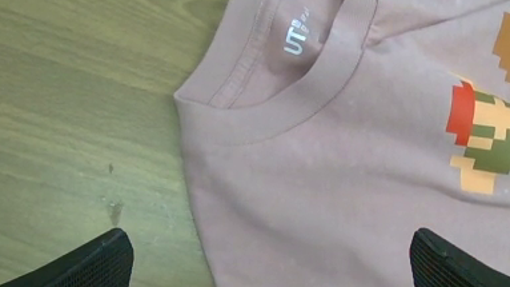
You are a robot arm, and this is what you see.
Q: The pink cloth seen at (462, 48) closer than 21 in to the fingertips?
A: Yes.
